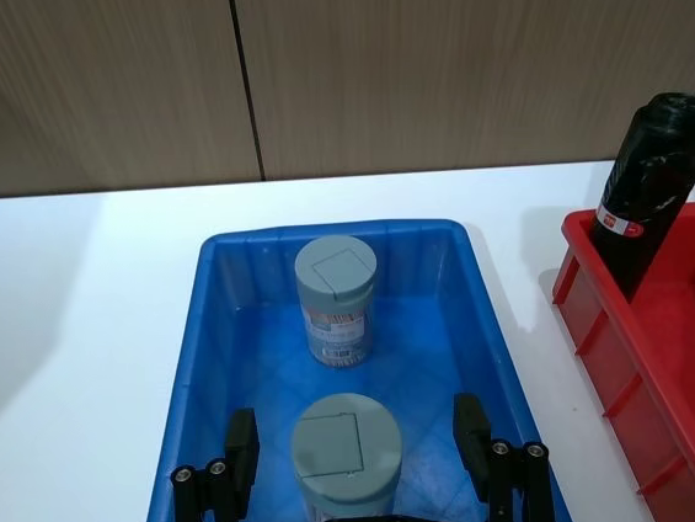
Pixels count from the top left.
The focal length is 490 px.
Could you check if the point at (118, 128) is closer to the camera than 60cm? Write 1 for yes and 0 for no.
1
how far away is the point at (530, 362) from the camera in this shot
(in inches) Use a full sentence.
The estimated depth of the point at (530, 362) from the camera is 13in.
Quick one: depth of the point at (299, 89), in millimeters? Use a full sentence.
In camera coordinates, the point at (299, 89) has a depth of 426mm.
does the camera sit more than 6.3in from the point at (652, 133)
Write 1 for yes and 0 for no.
1
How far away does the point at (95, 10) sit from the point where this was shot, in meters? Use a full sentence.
In camera coordinates, the point at (95, 10) has a depth of 0.36m.
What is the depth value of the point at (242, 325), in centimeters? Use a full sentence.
Seen from the camera, the point at (242, 325) lies at a depth of 35cm.
